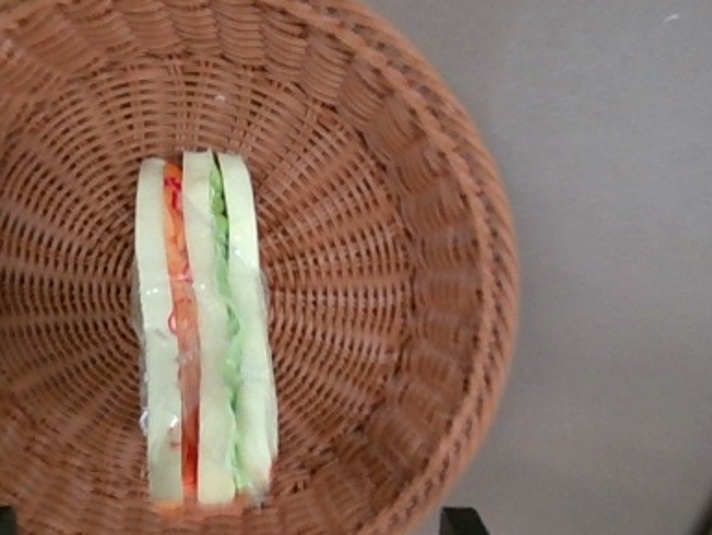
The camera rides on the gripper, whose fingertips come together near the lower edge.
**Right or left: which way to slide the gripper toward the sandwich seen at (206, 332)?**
left

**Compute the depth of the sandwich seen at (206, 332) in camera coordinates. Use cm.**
29.3 cm

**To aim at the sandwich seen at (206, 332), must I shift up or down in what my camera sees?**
up

